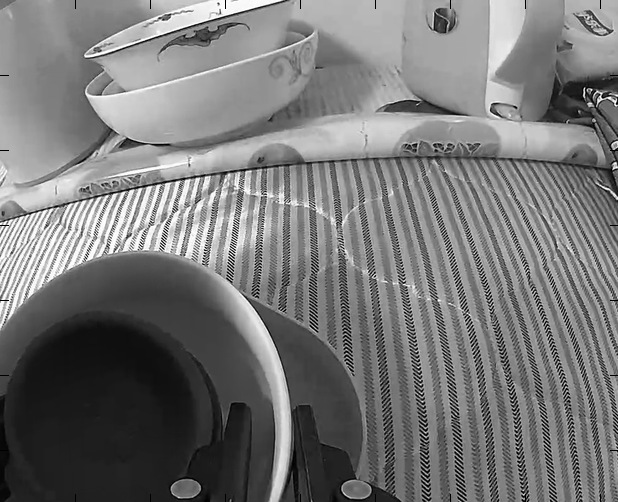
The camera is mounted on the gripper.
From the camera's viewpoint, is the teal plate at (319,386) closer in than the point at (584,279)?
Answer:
Yes
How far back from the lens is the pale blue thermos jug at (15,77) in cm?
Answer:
23.8 centimetres
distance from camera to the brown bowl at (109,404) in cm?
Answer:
10.5 centimetres
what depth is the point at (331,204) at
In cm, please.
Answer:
24.2 centimetres
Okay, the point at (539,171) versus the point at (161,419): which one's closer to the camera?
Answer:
The point at (161,419)
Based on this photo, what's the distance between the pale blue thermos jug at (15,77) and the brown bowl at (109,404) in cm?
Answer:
31.4 centimetres
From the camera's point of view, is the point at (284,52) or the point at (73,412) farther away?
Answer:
The point at (284,52)
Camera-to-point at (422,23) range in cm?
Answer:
26.8 centimetres
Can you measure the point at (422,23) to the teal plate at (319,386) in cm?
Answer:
29.5 centimetres
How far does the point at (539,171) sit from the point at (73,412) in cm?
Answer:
32.8 centimetres
